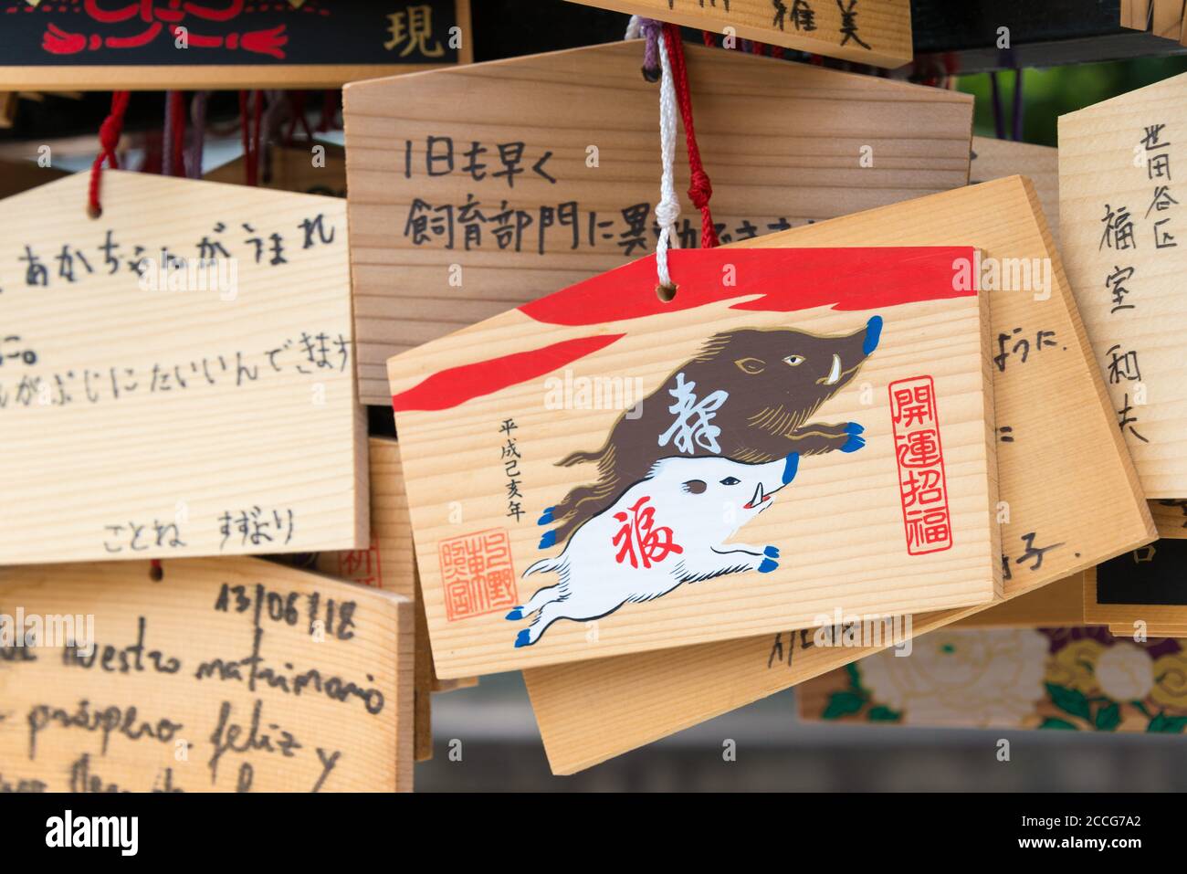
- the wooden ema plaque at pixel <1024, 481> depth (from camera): 0.377 meters
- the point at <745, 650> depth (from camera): 0.402 meters
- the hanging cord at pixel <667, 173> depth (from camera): 0.401 meters
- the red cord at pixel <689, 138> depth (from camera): 0.404 meters
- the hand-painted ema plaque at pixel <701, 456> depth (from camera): 0.391 meters
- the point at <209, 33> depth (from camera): 0.433 meters
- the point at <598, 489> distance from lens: 0.400 meters
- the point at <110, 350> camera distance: 0.452 meters
